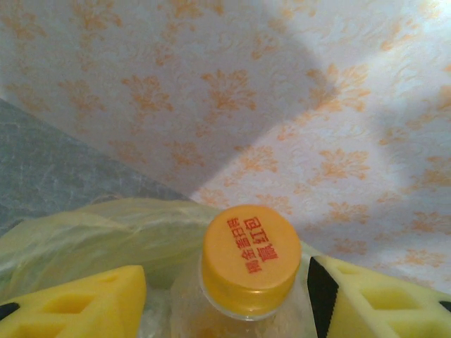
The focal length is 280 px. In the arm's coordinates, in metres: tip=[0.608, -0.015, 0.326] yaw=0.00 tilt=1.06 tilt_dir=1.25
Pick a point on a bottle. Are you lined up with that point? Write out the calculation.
Bottle: at (240, 291)
Going straight down, the gripper lands at: (225, 272)
Error right in the picture ≈ -0.005 m (measured parallel to the ground, though from here the point appears right of the landing spot)
Error up in the picture ≈ -0.009 m
Picture right, in the arm's axes = (cos(yaw), sin(yaw)) = (cos(0.00), sin(0.00)) = (1.000, 0.000)
Picture up, in the arm's axes = (-sin(yaw), cos(yaw)) = (0.000, 1.000)
Move = error right × picture right + error up × picture up = -0.005 × (1.000, 0.000) + (-0.009) × (0.000, 1.000) = (-0.005, -0.009) m
New position = tip + move = (0.608, -0.015) + (-0.005, -0.009) = (0.603, -0.024) m
Length of the move = √((-0.005)² + (-0.009)²) = 0.010 m
Lined up (within 0.02 m)? 0.010 < 0.02, so yes
